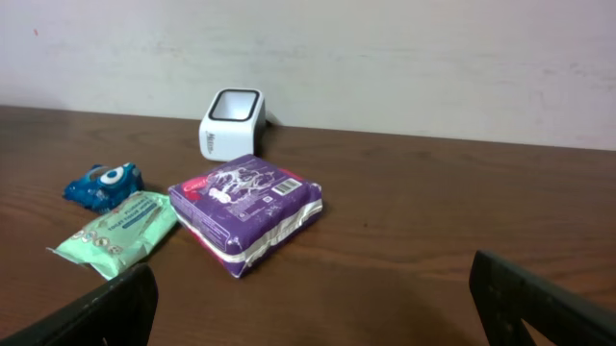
Input: Between the white barcode scanner near (232, 128) and the purple pack near (244, 206), which is further from where the shot was taken? Reply in plain English.
Output: the white barcode scanner
Input: What would you say the width of the purple pack near (244, 206) is, in inches? Reply in plain English.
Output: About 4.7 inches across.
Input: What's the depth to the blue snack bag near (106, 186), in inches? Reply in plain English.
Output: About 13.7 inches from the camera.
